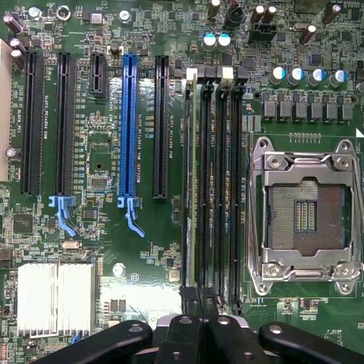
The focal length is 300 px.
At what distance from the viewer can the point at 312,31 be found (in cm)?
19.1

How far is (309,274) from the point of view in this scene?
19.1cm

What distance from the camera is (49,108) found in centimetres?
19.5

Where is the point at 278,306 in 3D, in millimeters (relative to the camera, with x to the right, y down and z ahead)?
(64, 82, 194)

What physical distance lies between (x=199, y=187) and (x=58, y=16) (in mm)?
146

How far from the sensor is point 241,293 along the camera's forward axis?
194 mm

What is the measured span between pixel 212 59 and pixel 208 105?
0.108 ft

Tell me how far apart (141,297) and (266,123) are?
14.0 centimetres

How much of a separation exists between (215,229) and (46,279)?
110mm

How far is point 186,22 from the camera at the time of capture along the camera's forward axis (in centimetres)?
20.1

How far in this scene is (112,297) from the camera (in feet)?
0.625

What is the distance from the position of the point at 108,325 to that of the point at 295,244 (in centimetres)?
13.1

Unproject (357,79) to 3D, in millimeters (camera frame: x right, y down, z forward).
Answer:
(121, -71, 203)

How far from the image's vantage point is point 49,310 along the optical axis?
180 millimetres

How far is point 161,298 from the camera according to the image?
7.54 inches

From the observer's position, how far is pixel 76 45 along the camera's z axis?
0.197 meters

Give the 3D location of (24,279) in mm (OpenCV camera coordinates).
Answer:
(-96, 59, 180)

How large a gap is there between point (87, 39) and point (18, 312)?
0.178 metres
